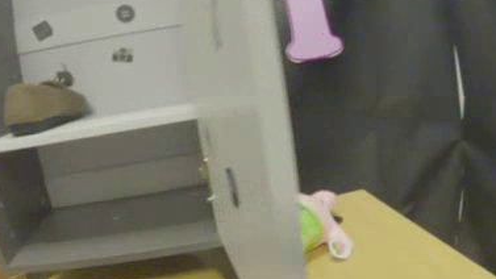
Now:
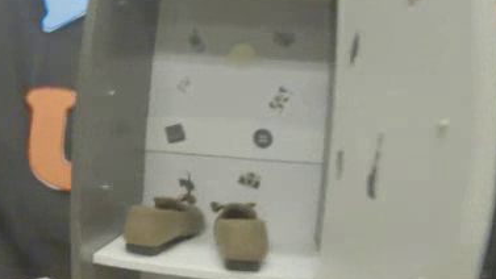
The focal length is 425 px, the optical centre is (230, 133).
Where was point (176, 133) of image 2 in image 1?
[44, 30]
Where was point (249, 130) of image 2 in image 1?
[111, 10]
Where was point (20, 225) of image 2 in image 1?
out of view
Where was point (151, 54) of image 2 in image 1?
out of view
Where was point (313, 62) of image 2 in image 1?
out of view
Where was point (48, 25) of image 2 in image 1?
out of view
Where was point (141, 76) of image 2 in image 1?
out of view
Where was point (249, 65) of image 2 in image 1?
out of view
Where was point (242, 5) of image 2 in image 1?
out of view
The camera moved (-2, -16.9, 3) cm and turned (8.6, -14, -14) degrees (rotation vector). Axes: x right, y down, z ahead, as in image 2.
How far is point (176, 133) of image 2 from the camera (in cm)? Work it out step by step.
Same point in image 1: (44, 30)
Lens distortion: too large to triangulate
Depth ≈ 81.9 cm
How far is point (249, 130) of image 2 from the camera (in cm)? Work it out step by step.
Same point in image 1: (111, 10)
Lens distortion: too large to triangulate
Depth ≈ 80.3 cm
